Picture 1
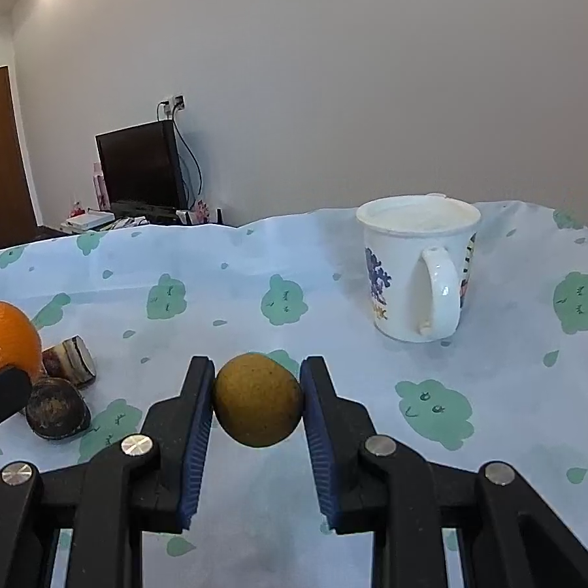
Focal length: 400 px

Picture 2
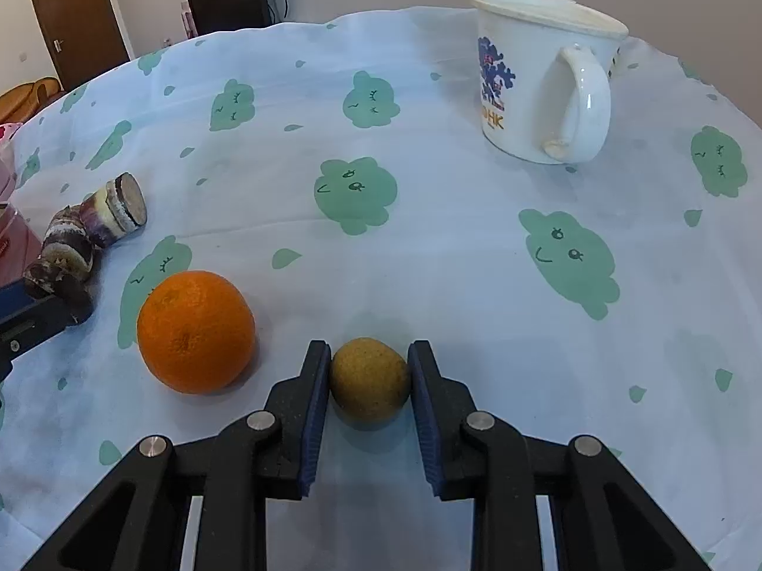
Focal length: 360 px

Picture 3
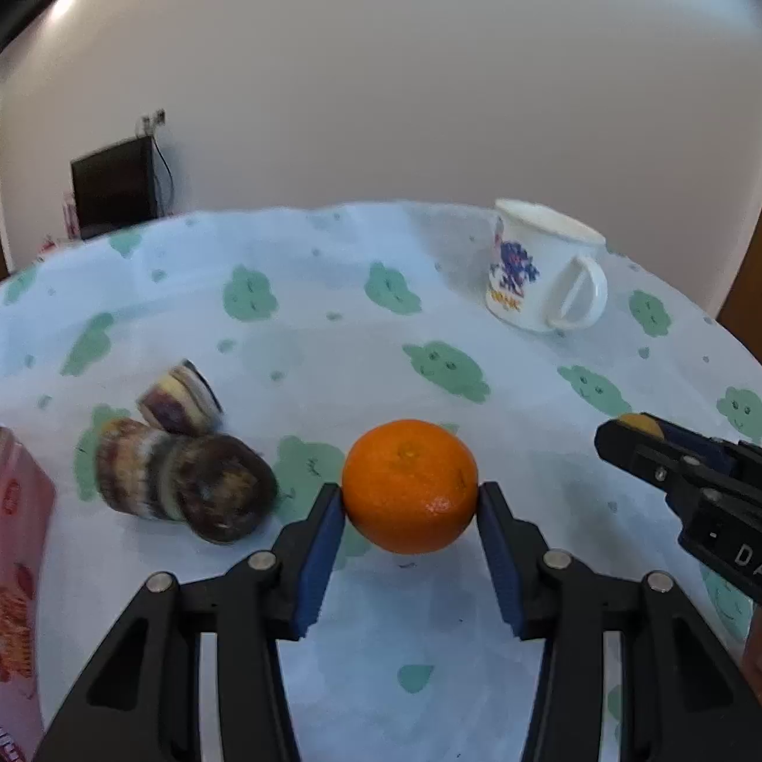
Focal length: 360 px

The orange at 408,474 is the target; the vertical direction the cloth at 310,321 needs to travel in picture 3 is down.
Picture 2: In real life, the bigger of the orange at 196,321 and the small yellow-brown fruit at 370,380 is the orange.
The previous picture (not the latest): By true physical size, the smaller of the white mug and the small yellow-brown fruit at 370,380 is the small yellow-brown fruit.
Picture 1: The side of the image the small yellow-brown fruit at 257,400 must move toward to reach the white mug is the right.
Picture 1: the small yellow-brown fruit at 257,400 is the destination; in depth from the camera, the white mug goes closer
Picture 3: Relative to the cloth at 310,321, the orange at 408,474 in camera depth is closer.
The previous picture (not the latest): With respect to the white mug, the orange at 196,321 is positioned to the left in the frame.
